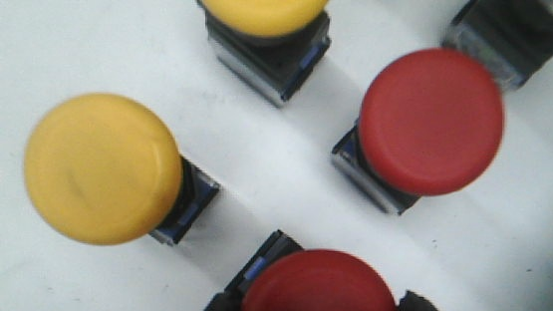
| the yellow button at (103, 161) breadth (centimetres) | 3.8 |
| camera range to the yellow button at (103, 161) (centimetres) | 12.2 |
